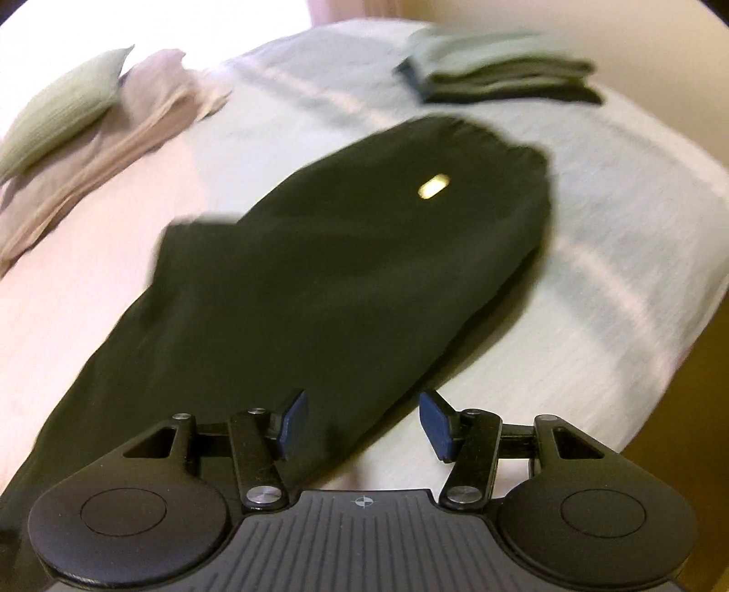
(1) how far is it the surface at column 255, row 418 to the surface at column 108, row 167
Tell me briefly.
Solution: Around 750 mm.
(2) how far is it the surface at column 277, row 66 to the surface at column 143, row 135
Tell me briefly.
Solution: Around 410 mm.
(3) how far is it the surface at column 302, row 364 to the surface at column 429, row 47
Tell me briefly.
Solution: Around 537 mm.
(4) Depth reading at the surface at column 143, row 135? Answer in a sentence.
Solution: I'd estimate 528 mm.
